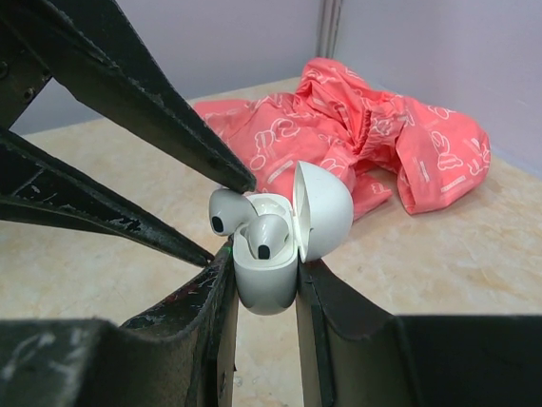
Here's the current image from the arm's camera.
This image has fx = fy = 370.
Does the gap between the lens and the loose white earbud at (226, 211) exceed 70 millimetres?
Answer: yes
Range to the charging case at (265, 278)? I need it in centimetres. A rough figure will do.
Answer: about 11 centimetres
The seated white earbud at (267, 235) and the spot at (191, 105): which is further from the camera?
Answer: the spot at (191, 105)
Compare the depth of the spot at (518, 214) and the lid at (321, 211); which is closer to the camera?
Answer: the lid at (321, 211)
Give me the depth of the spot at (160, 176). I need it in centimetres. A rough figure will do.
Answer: about 52 centimetres
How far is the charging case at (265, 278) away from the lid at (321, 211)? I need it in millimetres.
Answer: about 26 millimetres
